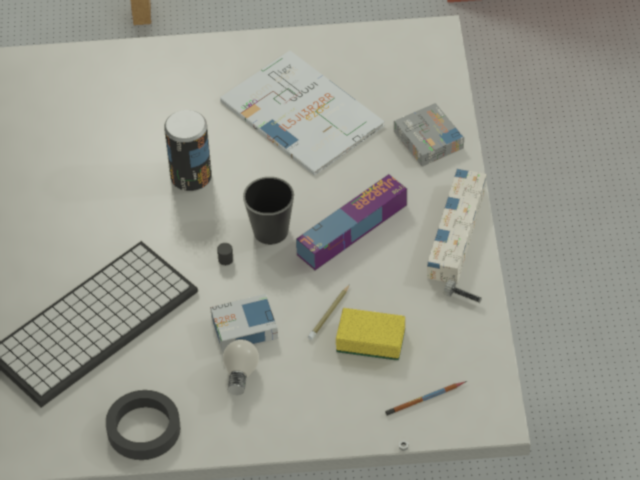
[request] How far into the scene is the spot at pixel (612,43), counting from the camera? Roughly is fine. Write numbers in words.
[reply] four hundred thirty centimetres
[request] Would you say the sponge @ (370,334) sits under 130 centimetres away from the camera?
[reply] no
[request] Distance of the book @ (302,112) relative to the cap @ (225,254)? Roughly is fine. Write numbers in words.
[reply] thirty-three centimetres
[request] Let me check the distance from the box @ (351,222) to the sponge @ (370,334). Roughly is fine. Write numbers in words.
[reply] twenty-one centimetres
